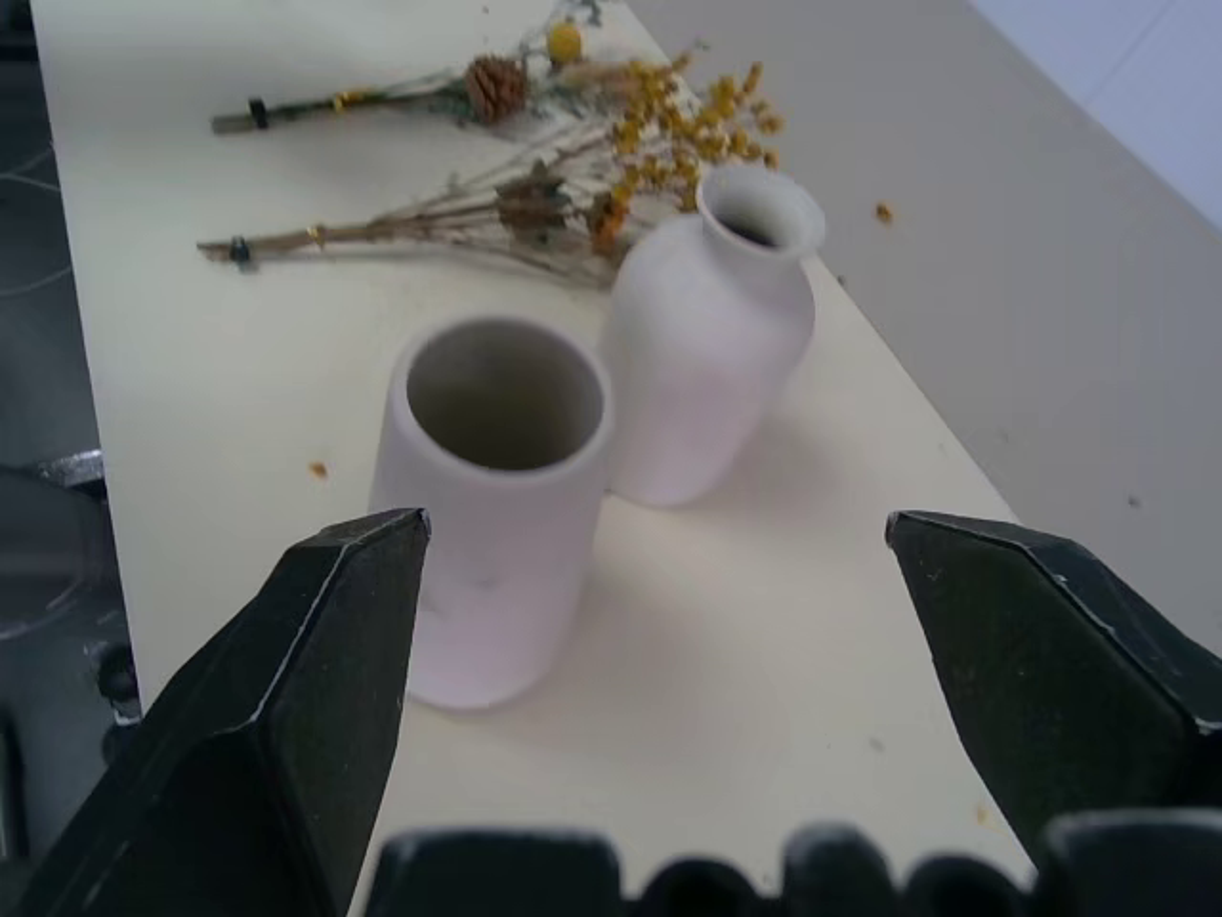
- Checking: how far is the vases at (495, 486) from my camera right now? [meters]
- Looks like 0.174 meters.
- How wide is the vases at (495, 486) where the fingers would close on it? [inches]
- 2.5 inches
